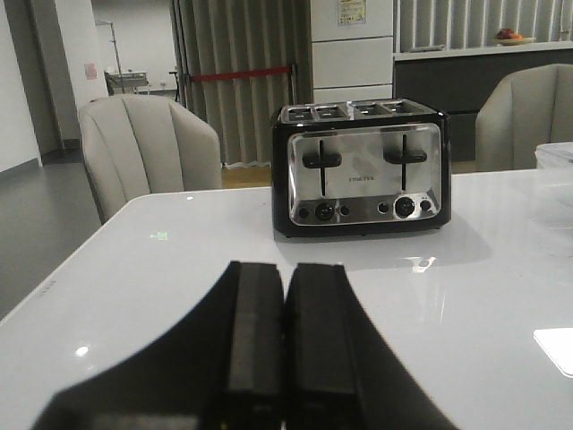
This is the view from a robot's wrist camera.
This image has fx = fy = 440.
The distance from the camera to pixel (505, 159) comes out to 163 cm.
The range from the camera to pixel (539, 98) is 158 cm.
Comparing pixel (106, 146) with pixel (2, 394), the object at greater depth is pixel (106, 146).
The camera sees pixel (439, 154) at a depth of 61 cm.
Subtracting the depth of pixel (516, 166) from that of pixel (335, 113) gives -93 cm.
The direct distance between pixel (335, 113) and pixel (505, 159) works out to 117 cm.
